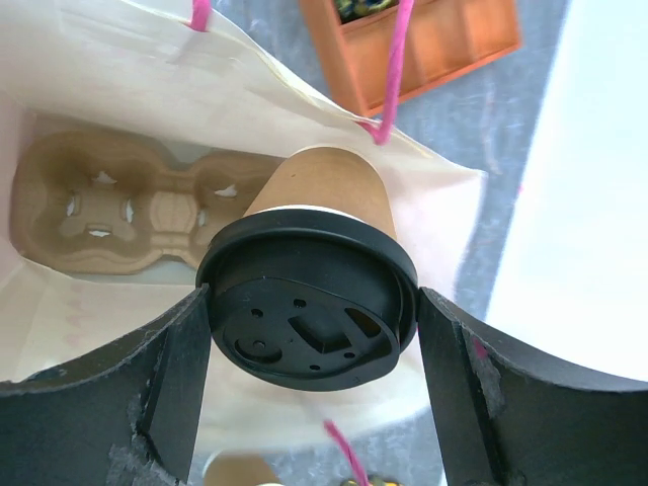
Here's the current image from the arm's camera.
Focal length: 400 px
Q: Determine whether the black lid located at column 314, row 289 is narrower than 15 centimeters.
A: yes
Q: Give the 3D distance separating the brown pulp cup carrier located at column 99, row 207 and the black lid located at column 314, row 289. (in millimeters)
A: roughly 279 millimeters
